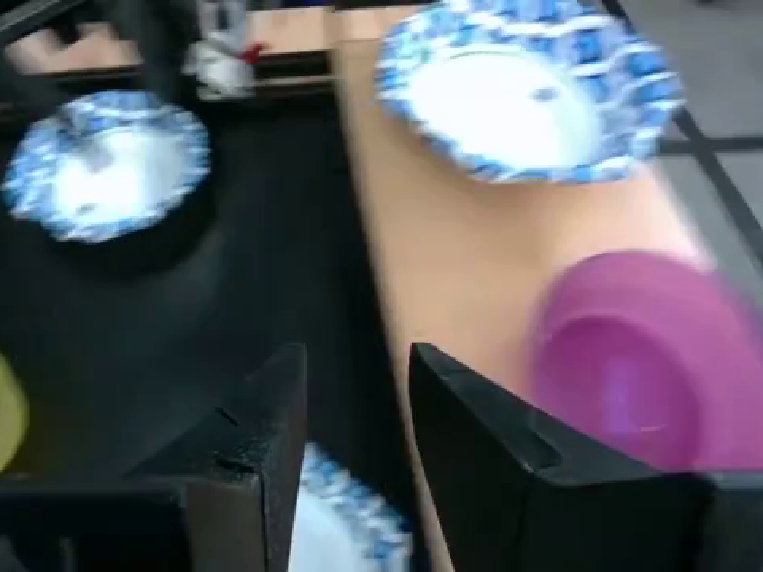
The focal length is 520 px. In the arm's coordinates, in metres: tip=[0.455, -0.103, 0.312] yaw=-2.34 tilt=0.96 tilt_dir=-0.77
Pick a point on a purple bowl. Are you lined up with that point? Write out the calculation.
Purple bowl: pixel (655, 358)
Going straight down, the gripper lands at: (333, 560)
Gap right in the picture ~ 0.153 m
Gap up in the picture ~ 0.066 m
Picture right, in the arm's axes = (cos(yaw), sin(yaw)) = (cos(-2.34), sin(-2.34)) = (-0.696, -0.718)
Picture up, in the arm's axes = (-sin(yaw), cos(yaw)) = (0.718, -0.696)
Move = gap right * picture right + gap up * picture up = 0.153 * (-0.696, -0.718) + 0.066 * (0.718, -0.696) = (-0.059, -0.156) m
Target = tip + move = (0.455, -0.103) + (-0.059, -0.156) = (0.396, -0.259) m
Distance to move = sqrt((-0.059)**2 + (-0.156)**2) = 0.167 m
Lined up (within 0.02 m)? 0.167 >= 0.02, so no
